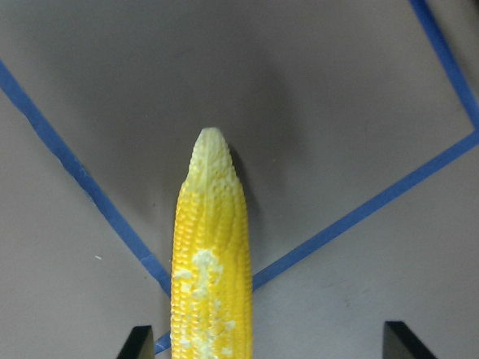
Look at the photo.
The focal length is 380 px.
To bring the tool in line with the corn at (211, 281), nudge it left.
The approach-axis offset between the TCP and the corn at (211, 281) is 0.06 metres.
